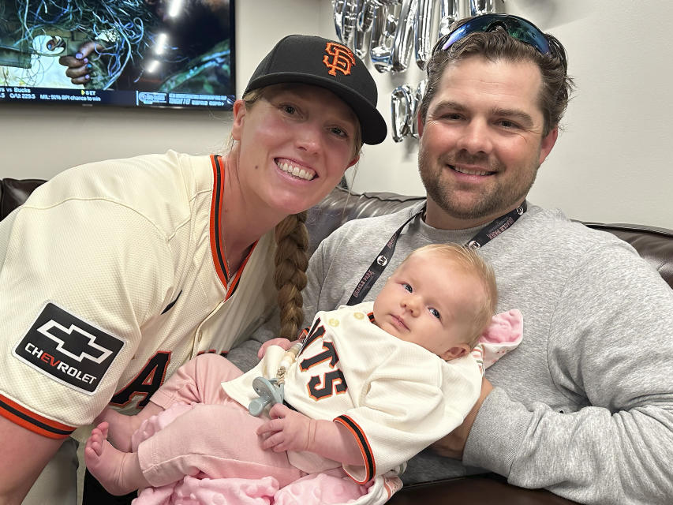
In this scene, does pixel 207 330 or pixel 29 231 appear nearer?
pixel 29 231

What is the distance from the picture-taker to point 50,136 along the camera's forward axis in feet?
12.4

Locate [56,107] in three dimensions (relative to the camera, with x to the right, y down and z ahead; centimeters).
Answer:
(-197, -102, 377)

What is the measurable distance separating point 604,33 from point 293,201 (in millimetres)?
1327

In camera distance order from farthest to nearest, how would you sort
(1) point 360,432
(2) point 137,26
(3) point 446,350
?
(2) point 137,26 > (3) point 446,350 > (1) point 360,432

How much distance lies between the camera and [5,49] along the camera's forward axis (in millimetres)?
3546

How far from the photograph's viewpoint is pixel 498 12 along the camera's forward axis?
90.3 inches

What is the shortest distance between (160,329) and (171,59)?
3180 millimetres

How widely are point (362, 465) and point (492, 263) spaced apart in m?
0.60

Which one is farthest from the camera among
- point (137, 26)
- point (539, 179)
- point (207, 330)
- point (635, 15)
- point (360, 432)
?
point (137, 26)

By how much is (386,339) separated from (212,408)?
377mm

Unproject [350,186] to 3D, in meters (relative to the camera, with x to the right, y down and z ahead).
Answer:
(0.05, -0.24, 1.93)

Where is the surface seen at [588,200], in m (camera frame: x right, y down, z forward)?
(0.93, -0.19, 1.91)

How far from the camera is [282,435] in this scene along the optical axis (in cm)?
97

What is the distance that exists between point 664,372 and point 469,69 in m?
0.87

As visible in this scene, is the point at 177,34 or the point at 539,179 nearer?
the point at 539,179

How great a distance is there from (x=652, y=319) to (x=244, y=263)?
1008 mm

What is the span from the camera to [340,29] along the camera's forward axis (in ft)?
11.0

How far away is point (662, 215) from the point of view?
64.5 inches

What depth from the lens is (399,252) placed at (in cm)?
153

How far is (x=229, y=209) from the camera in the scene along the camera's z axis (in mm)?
1360

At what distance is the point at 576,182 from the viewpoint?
6.42 ft

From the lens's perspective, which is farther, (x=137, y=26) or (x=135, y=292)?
(x=137, y=26)
